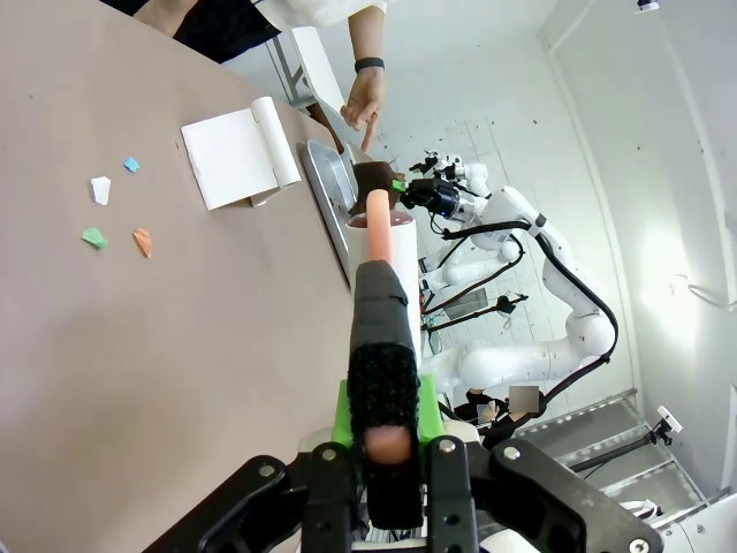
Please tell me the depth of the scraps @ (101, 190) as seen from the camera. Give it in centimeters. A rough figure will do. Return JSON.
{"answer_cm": 27}

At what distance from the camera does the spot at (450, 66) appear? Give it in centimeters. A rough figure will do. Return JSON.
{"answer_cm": 351}

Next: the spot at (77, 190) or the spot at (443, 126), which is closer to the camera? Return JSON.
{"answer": "spot at (77, 190)"}

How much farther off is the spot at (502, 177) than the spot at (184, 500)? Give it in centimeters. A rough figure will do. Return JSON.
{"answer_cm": 347}

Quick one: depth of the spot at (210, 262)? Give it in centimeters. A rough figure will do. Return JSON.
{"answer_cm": 40}

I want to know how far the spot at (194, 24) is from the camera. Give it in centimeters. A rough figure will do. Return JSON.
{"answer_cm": 60}

